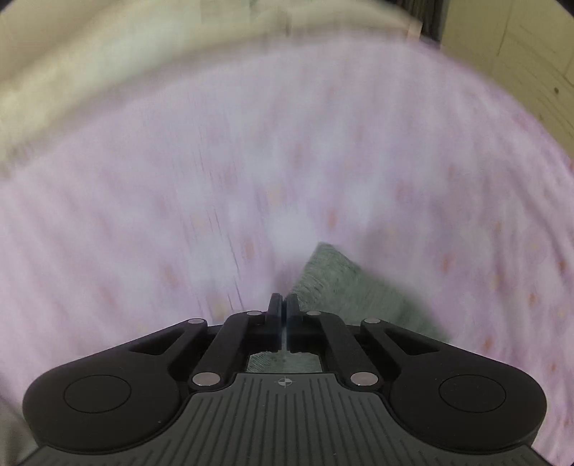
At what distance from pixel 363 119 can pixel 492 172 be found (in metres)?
0.193

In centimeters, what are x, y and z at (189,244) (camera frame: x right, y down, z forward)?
(-9.3, 0.1, 24.6)

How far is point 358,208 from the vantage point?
0.251 metres

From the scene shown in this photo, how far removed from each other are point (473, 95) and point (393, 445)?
23.32 inches

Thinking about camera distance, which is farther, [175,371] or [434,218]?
[434,218]

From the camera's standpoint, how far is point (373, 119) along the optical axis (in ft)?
1.056

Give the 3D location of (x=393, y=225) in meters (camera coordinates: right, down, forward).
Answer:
(0.102, -0.016, 0.239)

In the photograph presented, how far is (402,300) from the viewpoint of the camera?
18.8 centimetres

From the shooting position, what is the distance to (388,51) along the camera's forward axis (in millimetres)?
462

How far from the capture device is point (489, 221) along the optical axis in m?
0.235

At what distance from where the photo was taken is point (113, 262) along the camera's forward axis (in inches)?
9.60

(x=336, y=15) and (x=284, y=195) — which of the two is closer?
(x=284, y=195)

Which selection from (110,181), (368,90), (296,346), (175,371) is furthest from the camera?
(368,90)

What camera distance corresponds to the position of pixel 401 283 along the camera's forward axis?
0.211 metres

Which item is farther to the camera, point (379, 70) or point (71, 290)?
point (379, 70)

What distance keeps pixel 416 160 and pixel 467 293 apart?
0.167 meters

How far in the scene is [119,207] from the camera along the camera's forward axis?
0.915ft

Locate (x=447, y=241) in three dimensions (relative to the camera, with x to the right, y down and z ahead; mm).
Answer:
(157, -2, 228)

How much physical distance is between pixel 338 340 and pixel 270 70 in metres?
0.475

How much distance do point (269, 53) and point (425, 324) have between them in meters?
0.541

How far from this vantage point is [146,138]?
1.113 feet

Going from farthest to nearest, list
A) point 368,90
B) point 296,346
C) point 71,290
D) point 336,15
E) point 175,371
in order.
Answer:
1. point 336,15
2. point 368,90
3. point 71,290
4. point 296,346
5. point 175,371

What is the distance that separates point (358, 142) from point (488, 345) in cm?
26.4
